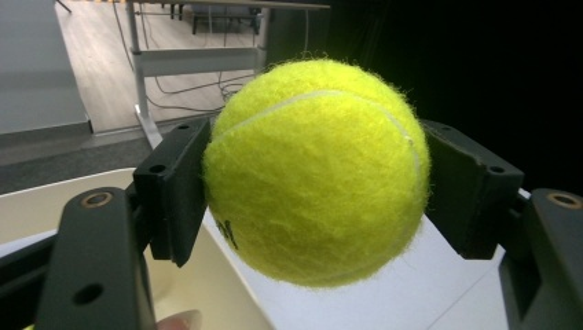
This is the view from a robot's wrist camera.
Of the two, the bin near (x=41, y=200) and the white desk near (x=413, y=289), the farther is the white desk.
The estimated depth of the surface at (x=25, y=19) from the camera is 45.2 inches.
Of the ball near (x=316, y=171) and the surface at (x=131, y=15), the more distant from the viewpoint is the surface at (x=131, y=15).
Of the surface at (x=46, y=219) and the surface at (x=52, y=25), the camera is farther from the surface at (x=52, y=25).
